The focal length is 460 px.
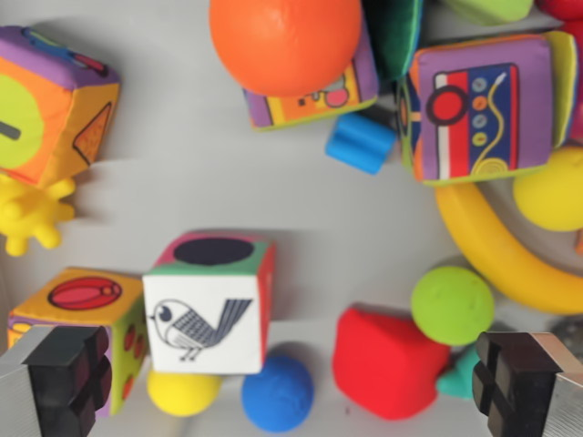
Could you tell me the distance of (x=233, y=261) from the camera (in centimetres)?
32.9

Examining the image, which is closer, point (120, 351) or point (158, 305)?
point (158, 305)

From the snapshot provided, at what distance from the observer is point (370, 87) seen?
0.885 feet

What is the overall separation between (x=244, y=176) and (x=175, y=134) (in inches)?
2.45

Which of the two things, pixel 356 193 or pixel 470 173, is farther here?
pixel 356 193

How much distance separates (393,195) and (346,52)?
17.1 cm

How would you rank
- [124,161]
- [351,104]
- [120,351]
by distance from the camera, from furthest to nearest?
[124,161] → [120,351] → [351,104]

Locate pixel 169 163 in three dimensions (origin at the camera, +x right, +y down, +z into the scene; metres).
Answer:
(-0.102, -0.045, 0.367)

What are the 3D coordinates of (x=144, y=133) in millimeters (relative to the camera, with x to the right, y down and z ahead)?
(-120, -68, 361)

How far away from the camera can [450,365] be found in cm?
40.0

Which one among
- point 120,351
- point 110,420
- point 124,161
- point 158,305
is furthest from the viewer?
point 110,420

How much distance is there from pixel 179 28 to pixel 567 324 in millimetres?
394

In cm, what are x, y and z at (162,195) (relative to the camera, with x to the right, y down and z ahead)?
(-11.0, -2.0, 37.5)

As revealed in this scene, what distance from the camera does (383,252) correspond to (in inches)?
15.13

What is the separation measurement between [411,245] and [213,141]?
0.181 meters

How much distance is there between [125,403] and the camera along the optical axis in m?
0.432

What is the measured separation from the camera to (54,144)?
29.0 cm

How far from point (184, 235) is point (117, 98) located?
0.117m

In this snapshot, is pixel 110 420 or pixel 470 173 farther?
pixel 110 420

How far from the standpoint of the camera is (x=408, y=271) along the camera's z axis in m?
0.389

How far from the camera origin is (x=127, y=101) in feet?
1.160

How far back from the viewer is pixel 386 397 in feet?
1.227

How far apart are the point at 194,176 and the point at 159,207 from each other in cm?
4.0
